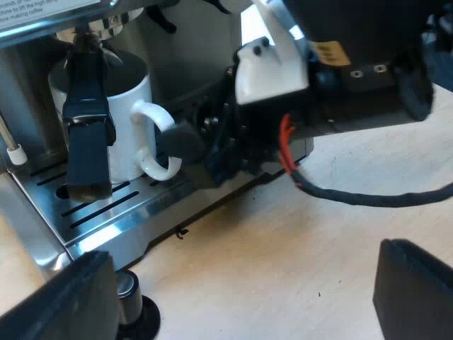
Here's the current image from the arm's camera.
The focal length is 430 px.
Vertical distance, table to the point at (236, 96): 190 mm
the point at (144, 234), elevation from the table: 38 mm
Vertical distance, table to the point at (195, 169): 169 mm
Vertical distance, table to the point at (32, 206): 54 mm
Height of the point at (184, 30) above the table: 134 mm
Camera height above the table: 346 mm
